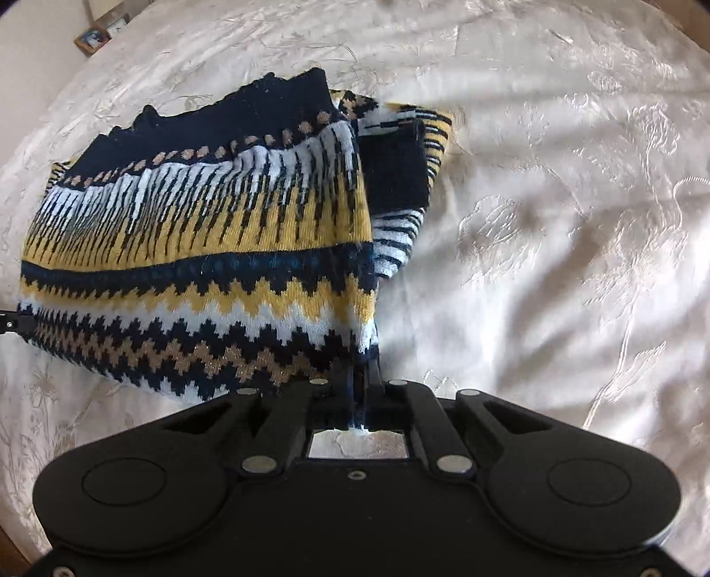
The surface at (545,53) sits 24.4 cm from the camera.
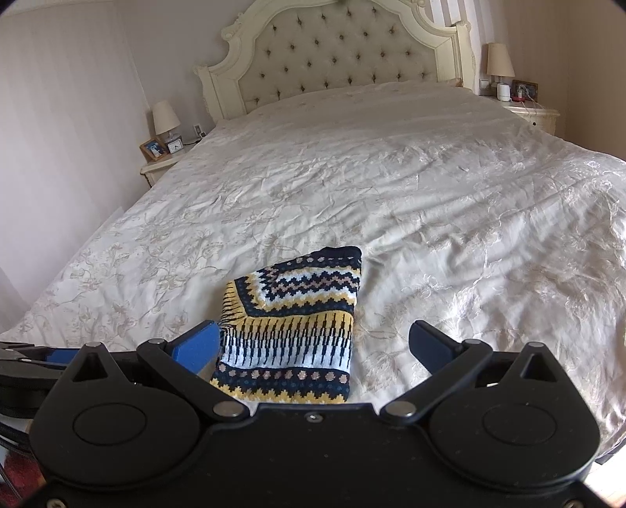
The surface at (331,23) sits 133.0 cm from the camera.
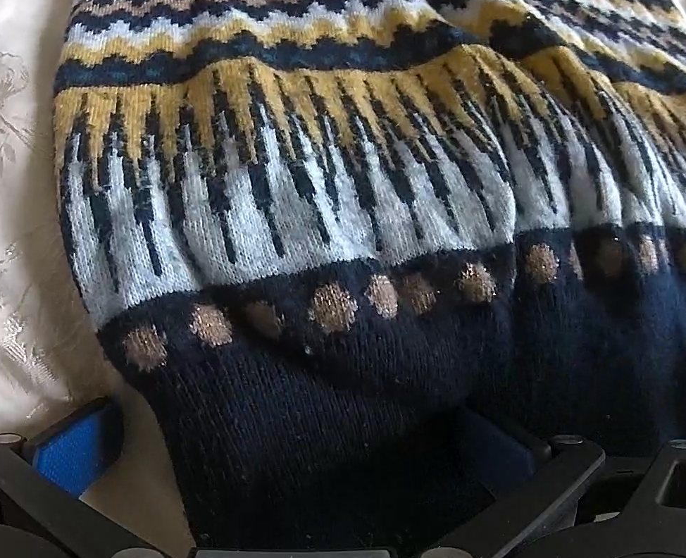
The surface at (406,315) sits 12.9 cm from the camera.
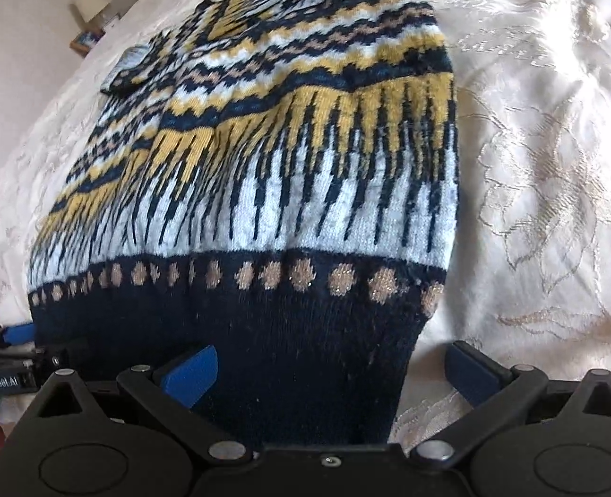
The surface at (456,167) sits 12.7 cm from the camera.
